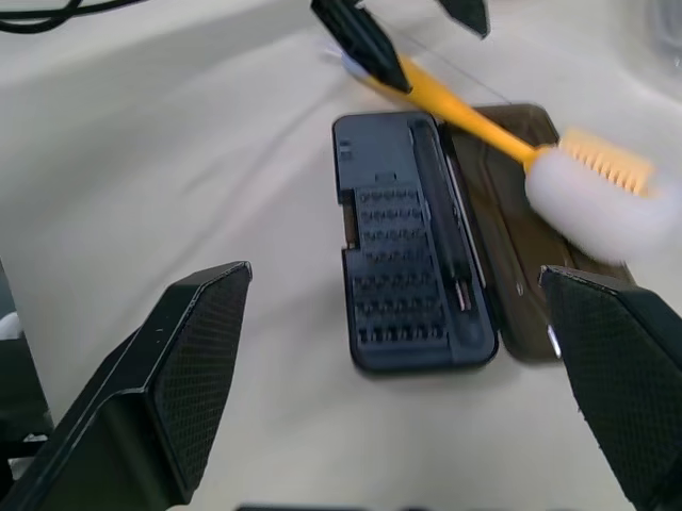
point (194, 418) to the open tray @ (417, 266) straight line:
20 cm
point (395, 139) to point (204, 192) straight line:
15 cm
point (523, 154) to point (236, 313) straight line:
25 cm
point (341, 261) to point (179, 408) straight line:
21 cm
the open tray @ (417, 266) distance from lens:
25 cm
